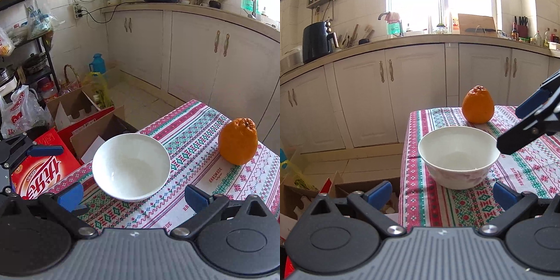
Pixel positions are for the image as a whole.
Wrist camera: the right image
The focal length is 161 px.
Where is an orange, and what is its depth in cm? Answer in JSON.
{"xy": [478, 105], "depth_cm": 35.4}
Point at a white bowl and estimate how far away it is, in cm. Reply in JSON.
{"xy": [458, 156], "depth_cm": 26.1}
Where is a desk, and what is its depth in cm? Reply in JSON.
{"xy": [541, 163], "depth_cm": 25.7}
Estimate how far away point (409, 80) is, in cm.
94.2
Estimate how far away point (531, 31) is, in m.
1.062
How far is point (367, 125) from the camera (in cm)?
105.7
